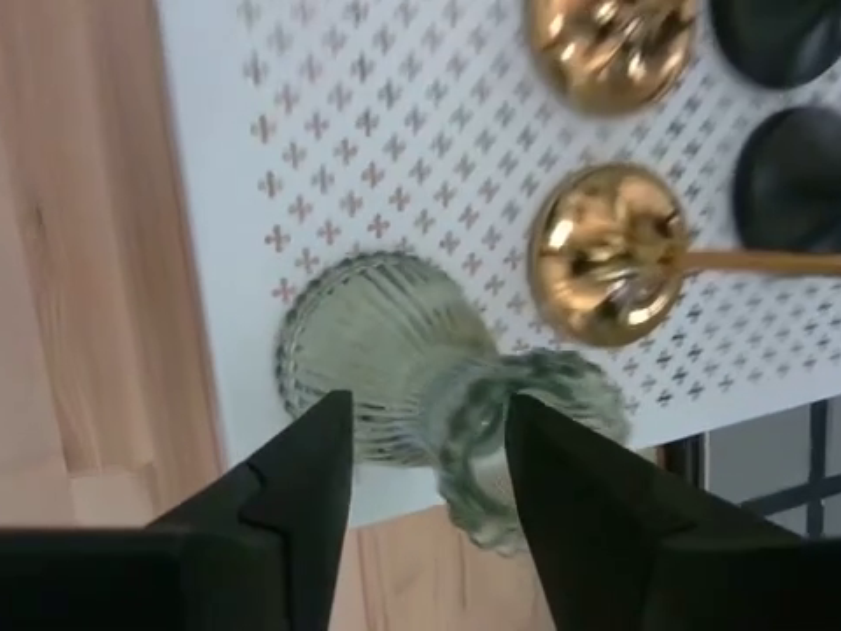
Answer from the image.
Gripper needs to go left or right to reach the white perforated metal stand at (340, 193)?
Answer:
Left.
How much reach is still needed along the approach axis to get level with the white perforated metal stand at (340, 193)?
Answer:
3 inches.
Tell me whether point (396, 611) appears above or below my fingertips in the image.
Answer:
Below.
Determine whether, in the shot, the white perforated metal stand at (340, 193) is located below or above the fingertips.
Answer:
Above.
